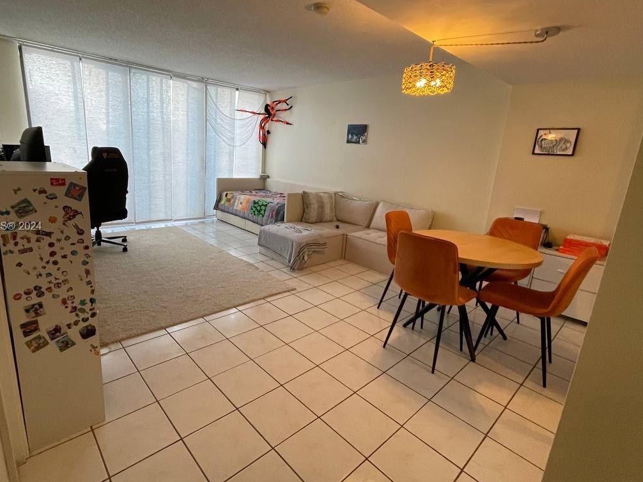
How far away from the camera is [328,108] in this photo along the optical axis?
5.20 meters

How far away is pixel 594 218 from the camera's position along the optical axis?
10.7 feet

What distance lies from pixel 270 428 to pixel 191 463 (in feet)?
1.32

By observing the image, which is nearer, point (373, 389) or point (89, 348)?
point (89, 348)

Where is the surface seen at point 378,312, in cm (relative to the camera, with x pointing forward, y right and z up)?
(301, 50, -66)

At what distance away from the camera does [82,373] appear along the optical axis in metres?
1.44

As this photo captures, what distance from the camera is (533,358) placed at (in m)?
2.60

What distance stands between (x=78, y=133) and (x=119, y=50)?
136 cm

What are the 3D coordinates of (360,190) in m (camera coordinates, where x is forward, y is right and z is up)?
(4.98, 0.58, 0.81)

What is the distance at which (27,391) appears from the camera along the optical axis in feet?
4.29

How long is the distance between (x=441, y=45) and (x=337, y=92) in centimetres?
293

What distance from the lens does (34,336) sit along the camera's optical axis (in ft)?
4.19

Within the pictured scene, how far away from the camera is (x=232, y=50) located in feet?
11.6

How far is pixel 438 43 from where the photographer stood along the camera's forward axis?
2.33 m

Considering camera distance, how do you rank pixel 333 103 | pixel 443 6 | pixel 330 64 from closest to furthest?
pixel 443 6, pixel 330 64, pixel 333 103

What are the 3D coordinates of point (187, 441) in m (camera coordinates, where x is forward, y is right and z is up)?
(1.52, -0.67, -0.98)

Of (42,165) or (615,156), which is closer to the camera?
(42,165)

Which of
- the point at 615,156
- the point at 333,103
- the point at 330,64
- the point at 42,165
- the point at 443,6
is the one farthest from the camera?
the point at 333,103

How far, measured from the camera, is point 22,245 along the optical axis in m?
1.19

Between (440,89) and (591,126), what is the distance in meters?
1.83

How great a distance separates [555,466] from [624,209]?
0.62 meters

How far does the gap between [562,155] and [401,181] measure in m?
1.74

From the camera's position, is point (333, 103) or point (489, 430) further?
point (333, 103)
